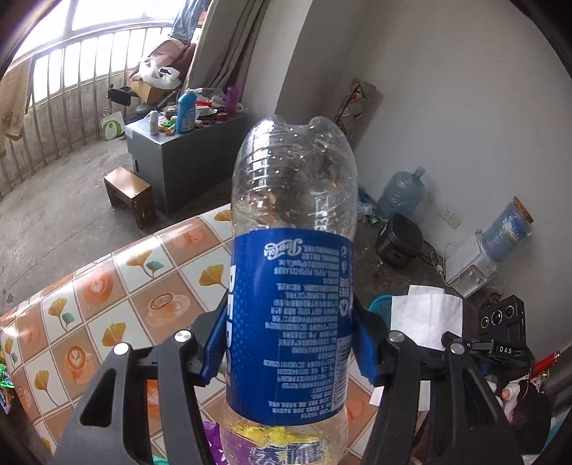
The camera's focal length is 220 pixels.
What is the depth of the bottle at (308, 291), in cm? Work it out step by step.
Real size ~ 5.1 cm
Opposite edges: (229, 288), (352, 293)
Size in the image = sqrt((352 - 229)**2 + (293 - 288)**2) = 123 px
Distance = focal length * real size / size in the image = 220 * 5.1 / 123 = 9.1 cm
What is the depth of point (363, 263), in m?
1.125
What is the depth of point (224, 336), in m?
0.085
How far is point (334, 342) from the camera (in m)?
0.076
